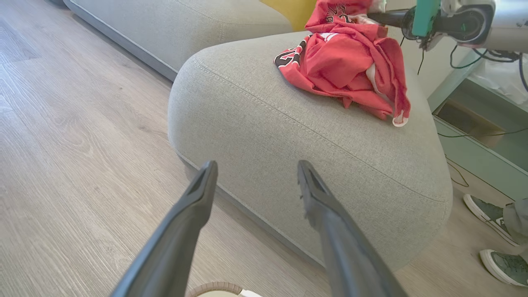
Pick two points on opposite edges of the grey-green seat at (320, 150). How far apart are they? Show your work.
Physical size ≈ 52.5 cm
Opposite edges: (168, 102), (452, 192)
Size in pixels = √((452 − 168)² + (192 − 102)²) = 298 px
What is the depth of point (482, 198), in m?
0.987
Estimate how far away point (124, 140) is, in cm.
58.9
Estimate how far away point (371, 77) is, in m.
0.301
